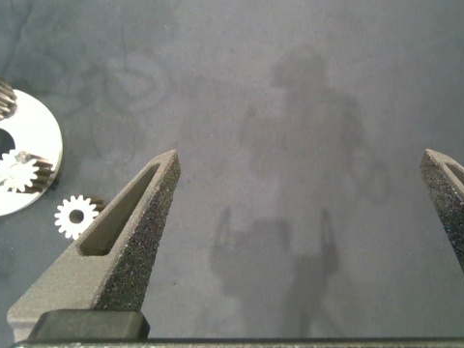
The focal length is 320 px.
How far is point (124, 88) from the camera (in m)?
0.349
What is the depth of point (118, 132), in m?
0.343
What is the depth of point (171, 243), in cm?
33.2
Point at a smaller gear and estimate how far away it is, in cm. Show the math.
Pixel: (80, 209)
Endpoints: (59, 232), (90, 198)
Apparent size = √((90 - 59)² + (232 - 198)²) = 46 px
Physical size ≈ 4.4 cm
Distance from the camera = focal length · physical size / apparent size = 320 · 4.4 / 46 = 30.6 cm
